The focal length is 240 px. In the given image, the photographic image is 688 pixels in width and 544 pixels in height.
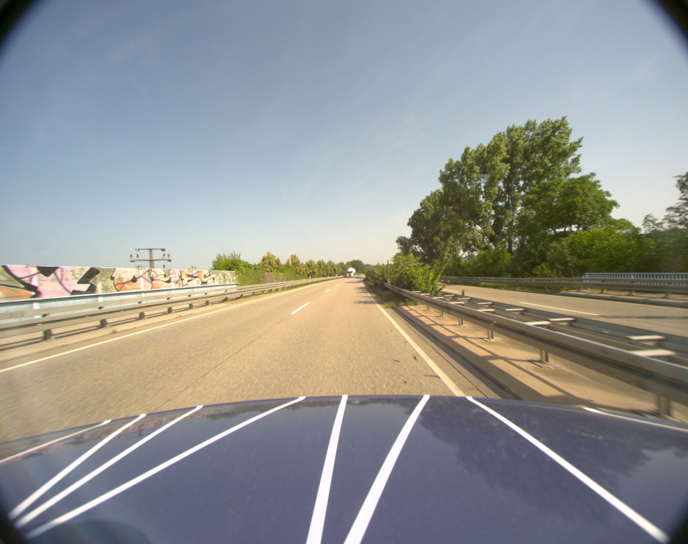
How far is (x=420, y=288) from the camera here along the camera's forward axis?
430 inches

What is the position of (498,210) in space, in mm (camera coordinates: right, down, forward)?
(22952, -9558, 36124)

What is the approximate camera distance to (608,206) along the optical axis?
877 inches

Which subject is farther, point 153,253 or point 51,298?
point 153,253

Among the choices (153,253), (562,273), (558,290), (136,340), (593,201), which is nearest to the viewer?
(136,340)

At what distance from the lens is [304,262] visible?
78.7m

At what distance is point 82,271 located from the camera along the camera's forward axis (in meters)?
9.36

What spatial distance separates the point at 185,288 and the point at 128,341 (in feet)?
31.1

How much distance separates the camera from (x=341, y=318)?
9.00 m

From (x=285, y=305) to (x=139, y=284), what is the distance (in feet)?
23.2

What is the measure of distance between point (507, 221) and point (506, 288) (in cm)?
1928

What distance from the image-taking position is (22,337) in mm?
5268

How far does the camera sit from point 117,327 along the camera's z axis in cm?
816

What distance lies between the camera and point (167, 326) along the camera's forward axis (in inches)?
329

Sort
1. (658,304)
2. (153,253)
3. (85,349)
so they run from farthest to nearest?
(153,253), (658,304), (85,349)

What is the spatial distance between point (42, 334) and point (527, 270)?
3285 centimetres

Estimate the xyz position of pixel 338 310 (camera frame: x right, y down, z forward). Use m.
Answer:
(-0.32, 1.63, 10.98)

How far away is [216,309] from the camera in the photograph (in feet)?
39.7

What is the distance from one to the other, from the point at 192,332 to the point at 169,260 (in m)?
44.6

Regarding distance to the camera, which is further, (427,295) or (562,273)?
(562,273)

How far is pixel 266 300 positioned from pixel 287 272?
72.8 feet

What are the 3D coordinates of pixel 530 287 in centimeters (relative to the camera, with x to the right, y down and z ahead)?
(1404, 100, 1836)

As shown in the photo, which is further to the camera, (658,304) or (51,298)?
(658,304)
